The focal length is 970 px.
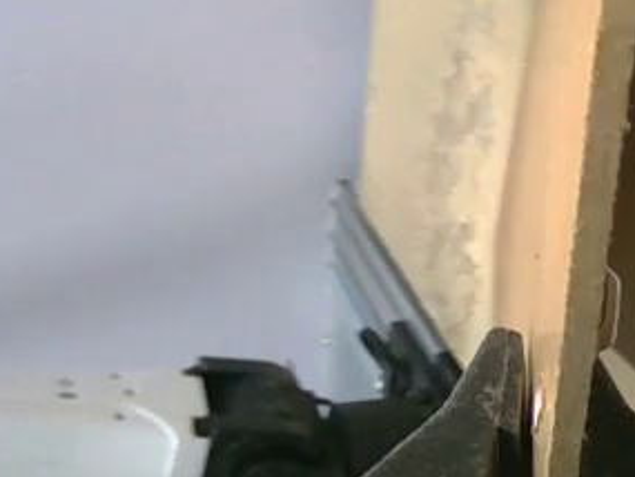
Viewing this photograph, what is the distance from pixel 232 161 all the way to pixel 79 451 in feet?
1.096

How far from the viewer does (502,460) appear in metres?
0.091

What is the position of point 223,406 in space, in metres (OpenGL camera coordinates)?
(-0.047, -0.090, -0.538)

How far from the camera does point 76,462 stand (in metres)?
0.516

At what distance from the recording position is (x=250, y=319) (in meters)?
0.866

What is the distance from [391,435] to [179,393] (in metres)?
0.116

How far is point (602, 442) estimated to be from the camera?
0.300 ft

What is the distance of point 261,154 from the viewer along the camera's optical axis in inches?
31.58

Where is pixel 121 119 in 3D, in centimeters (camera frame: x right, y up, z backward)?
(-13.9, 8.8, -77.0)

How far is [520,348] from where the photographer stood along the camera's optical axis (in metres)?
0.128

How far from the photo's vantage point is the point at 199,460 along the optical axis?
52.2cm

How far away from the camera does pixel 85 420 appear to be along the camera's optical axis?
512 mm

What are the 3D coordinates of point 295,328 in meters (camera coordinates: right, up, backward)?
(-0.016, -0.079, -0.878)

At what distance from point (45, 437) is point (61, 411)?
0.046ft

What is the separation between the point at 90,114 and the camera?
2.506 feet

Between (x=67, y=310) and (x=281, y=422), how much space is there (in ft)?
1.128
